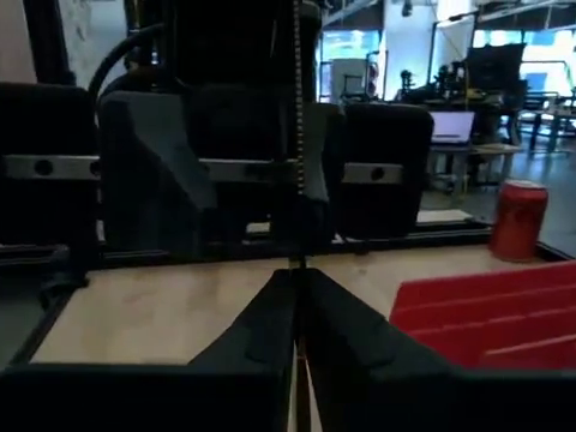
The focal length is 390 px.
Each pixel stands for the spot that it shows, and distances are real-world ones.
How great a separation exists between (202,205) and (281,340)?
0.039m

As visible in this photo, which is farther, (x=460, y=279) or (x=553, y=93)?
(x=553, y=93)

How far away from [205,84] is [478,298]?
12.63 inches

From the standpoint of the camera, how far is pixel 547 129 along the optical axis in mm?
4684

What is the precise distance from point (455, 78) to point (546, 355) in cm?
384.0

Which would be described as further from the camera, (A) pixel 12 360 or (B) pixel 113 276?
(B) pixel 113 276

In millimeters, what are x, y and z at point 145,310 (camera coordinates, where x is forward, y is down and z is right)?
(491, 122, -186)

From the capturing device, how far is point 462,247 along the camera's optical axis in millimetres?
683

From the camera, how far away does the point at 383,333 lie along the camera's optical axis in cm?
6.9

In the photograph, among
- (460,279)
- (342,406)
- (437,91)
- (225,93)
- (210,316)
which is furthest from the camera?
(437,91)

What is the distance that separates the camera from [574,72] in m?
4.560

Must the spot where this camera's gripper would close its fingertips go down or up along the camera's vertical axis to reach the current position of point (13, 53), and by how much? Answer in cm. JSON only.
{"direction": "up", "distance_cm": 77.4}

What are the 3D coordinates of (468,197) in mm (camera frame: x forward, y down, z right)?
(3616, -167, 1609)

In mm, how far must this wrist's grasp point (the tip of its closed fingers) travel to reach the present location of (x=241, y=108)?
85

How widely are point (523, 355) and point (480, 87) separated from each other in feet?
12.432

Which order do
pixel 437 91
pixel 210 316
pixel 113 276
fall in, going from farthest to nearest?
pixel 437 91 → pixel 113 276 → pixel 210 316

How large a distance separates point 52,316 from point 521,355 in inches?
19.54

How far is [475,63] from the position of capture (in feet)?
11.498

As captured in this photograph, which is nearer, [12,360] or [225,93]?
[225,93]

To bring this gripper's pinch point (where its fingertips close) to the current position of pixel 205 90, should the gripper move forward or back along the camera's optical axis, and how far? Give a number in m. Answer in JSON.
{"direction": "forward", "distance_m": 0.052}

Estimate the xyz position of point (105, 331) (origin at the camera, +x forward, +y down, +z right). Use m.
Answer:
(0.443, 0.137, -0.218)

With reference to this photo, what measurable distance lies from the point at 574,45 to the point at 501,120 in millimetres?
2012

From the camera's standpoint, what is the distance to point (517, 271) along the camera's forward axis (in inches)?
14.78

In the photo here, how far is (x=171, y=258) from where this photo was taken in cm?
61.7

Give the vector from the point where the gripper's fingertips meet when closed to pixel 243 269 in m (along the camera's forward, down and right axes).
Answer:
(0.492, 0.064, -0.073)

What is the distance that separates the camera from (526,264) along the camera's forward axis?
620 millimetres

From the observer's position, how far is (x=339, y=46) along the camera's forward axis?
494.3cm
